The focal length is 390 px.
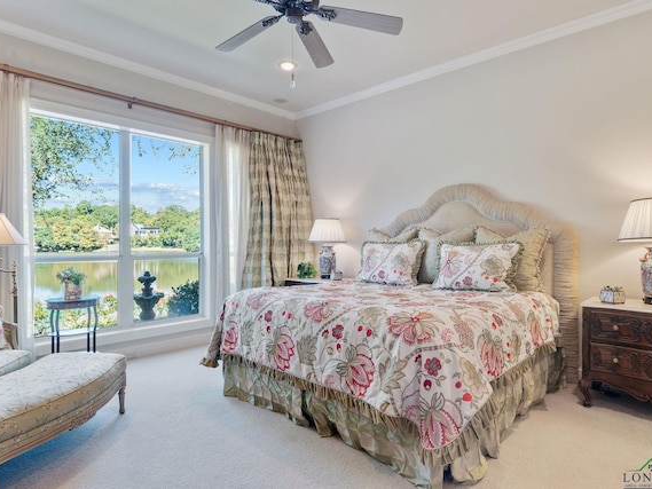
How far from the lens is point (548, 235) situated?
3.18 meters

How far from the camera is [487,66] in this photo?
3671mm

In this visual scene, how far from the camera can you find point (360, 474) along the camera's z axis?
1917mm

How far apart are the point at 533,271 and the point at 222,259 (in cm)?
323

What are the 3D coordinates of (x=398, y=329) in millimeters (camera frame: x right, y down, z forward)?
(349, 409, 1873)

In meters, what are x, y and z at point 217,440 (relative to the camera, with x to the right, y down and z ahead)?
(-0.63, 1.14, 2.28)

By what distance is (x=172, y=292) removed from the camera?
4478 mm

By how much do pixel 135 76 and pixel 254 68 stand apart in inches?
47.1

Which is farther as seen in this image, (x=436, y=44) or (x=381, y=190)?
(x=381, y=190)

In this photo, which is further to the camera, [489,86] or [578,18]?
[489,86]

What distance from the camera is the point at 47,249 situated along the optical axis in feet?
12.0

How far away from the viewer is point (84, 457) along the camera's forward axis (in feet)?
6.90

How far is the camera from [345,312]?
7.20 feet

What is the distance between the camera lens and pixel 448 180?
3.99 m

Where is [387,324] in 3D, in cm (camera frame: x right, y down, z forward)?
(31, 40, 194)

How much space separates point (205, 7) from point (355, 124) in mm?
2281

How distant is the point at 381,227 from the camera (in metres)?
4.55

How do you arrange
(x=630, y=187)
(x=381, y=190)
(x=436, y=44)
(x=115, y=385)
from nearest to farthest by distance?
(x=115, y=385) < (x=630, y=187) < (x=436, y=44) < (x=381, y=190)

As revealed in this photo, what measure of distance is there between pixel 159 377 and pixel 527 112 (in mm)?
3973

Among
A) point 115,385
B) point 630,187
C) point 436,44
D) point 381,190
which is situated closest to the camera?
point 115,385

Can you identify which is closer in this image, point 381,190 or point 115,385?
point 115,385

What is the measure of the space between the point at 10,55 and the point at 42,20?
0.44 meters

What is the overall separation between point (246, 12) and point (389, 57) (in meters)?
1.44
